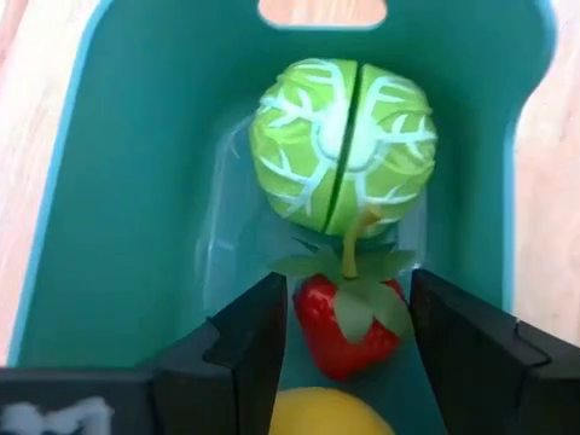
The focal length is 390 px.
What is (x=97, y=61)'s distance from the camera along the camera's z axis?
0.09m

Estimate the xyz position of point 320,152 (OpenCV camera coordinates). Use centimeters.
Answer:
(0.8, -1.6, 9.9)

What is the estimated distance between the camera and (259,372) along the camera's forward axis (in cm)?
7.2

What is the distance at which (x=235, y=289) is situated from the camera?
135 millimetres

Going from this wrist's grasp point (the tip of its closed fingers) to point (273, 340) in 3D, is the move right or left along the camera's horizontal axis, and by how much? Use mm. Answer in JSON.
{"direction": "left", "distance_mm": 20}

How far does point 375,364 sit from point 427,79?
8.4 cm

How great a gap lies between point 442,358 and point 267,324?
3.9cm

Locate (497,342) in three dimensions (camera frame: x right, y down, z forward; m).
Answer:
(0.034, 0.021, 0.062)

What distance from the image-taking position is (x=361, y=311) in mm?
99

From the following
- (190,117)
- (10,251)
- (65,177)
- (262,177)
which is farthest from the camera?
(10,251)

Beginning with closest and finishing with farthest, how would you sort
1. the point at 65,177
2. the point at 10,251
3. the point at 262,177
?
the point at 65,177 < the point at 262,177 < the point at 10,251

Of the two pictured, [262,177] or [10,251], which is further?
[10,251]

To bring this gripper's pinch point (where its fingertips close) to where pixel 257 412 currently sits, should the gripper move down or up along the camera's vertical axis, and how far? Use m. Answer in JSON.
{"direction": "down", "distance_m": 0.017}

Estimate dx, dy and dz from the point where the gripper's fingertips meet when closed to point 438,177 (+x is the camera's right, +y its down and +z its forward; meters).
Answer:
(0.032, -0.032, 0.017)

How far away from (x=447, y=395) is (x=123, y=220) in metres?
0.09

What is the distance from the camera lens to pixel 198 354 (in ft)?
0.20

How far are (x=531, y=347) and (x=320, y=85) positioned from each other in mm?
76

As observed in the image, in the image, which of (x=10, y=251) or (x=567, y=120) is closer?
(x=567, y=120)

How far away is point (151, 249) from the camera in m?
0.12

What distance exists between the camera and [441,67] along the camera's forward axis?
0.353 feet

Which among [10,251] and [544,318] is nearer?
[544,318]

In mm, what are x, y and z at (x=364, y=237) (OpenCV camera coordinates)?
(22, 6, 114)

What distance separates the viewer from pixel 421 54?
11.0 centimetres

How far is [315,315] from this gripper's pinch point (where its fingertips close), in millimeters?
13

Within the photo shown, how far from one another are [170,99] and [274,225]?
52mm

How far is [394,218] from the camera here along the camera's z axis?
0.10 metres

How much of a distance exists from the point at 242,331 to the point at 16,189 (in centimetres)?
13.8
